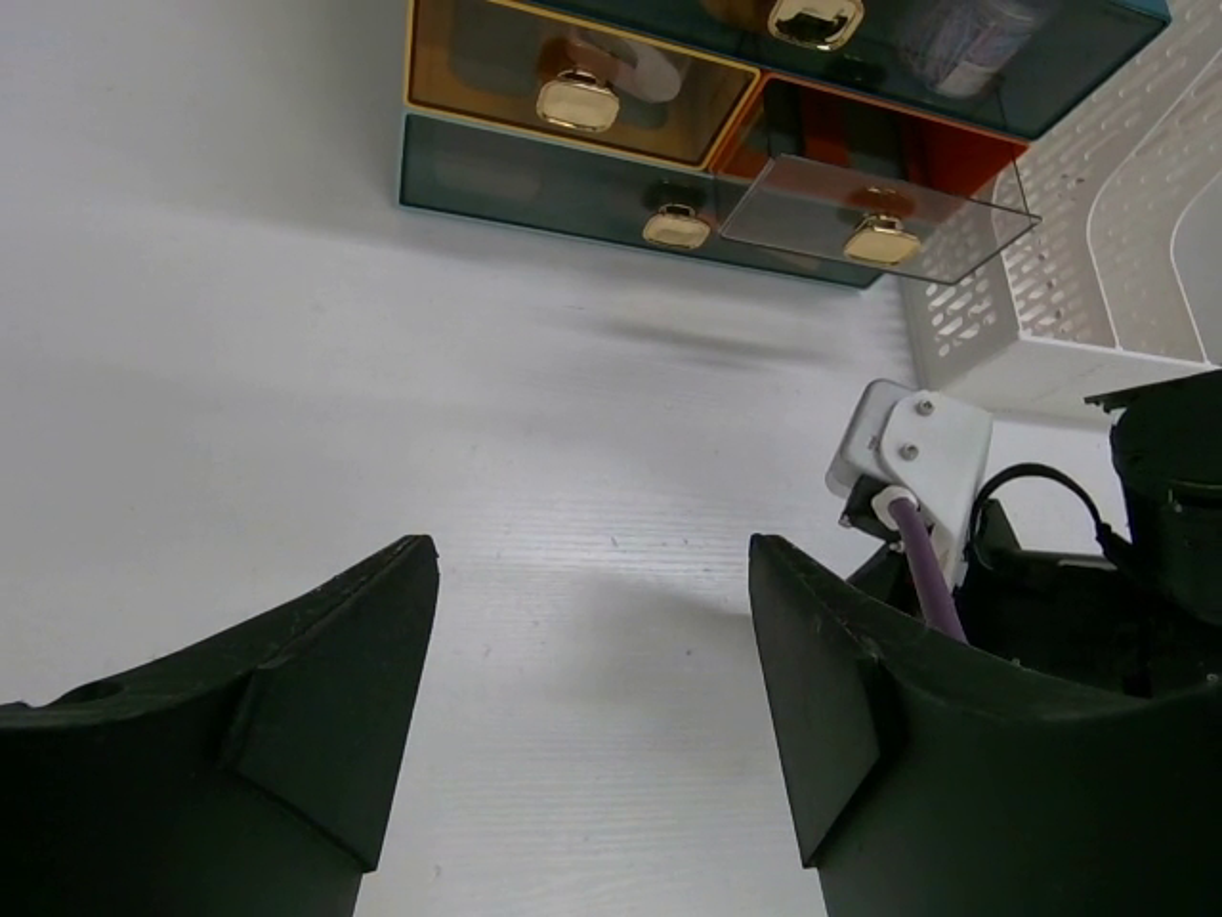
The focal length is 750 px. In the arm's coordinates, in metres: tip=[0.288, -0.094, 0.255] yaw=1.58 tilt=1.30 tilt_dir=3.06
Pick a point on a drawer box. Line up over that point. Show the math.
Drawer box: pixel (863, 182)
Where the gripper would land: (452, 687)
Offset right in the picture: about 0.166 m
Offset up in the picture: about 0.229 m
Picture right, in the arm's axes = (cos(yaw), sin(yaw)) = (cos(1.58), sin(1.58)) = (-0.009, 1.000)
Picture up, in the arm's axes = (-sin(yaw), cos(yaw)) = (-1.000, -0.009)
Move = offset right * picture right + offset up * picture up = 0.166 * (-0.009, 1.000) + 0.229 * (-1.000, -0.009) = (-0.230, 0.164) m
New position = tip + move = (0.288, -0.094) + (-0.230, 0.164) = (0.058, 0.070) m
Length of the move = sqrt((-0.230)^2 + 0.164^2) = 0.282 m
Lined up before moving (within 0.02 m)? 0.282 >= 0.02, so no
